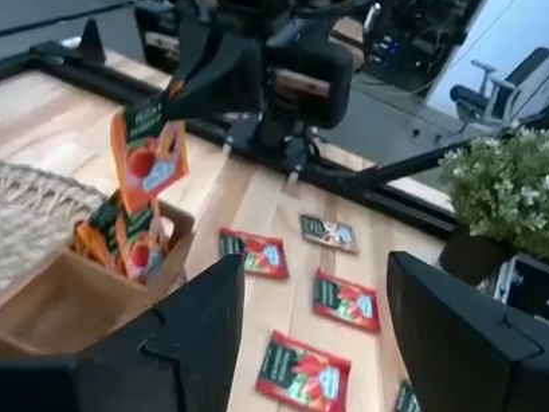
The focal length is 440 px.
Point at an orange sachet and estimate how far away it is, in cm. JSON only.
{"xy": [149, 145], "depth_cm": 29.6}
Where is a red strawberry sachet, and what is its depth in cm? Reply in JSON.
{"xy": [301, 380], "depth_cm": 35.9}
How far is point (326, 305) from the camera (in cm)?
45.1
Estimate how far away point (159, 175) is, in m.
0.316
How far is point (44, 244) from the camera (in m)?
0.374
